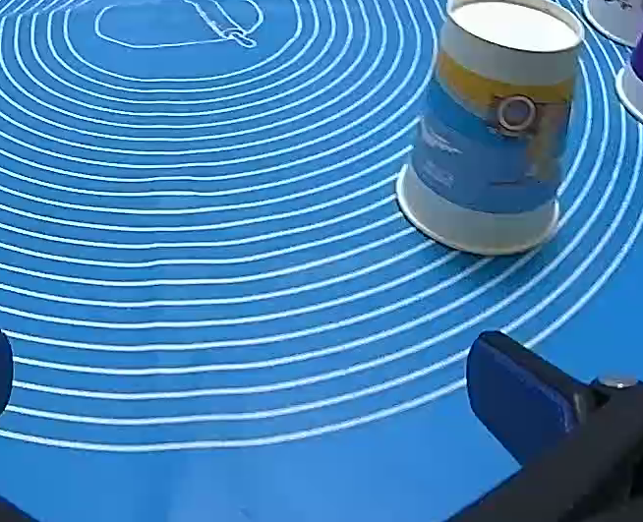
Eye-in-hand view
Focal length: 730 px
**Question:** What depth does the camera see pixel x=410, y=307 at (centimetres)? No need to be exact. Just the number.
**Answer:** 26

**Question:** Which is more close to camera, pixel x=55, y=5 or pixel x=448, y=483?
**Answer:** pixel x=448, y=483

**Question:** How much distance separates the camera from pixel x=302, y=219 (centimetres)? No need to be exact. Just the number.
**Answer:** 29

